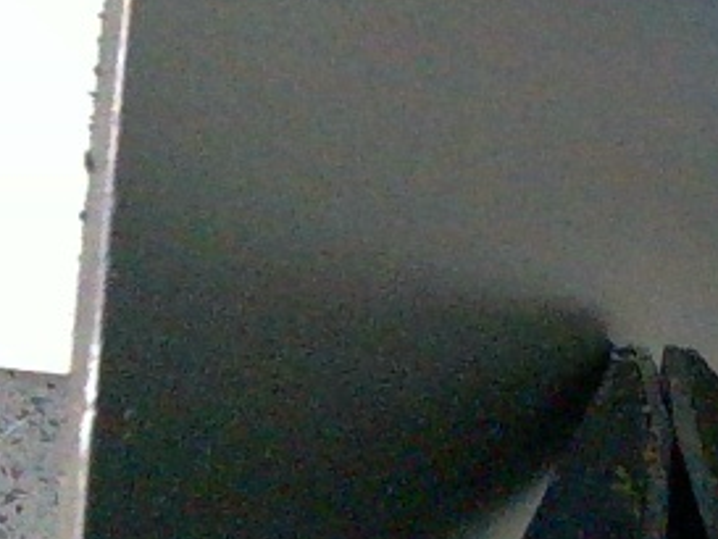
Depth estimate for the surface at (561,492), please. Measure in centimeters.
7.6 centimeters
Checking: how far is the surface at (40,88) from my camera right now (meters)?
0.217 meters
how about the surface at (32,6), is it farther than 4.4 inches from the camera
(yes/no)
yes
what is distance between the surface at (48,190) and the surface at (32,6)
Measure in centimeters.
3.7 centimeters
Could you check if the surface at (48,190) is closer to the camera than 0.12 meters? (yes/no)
no
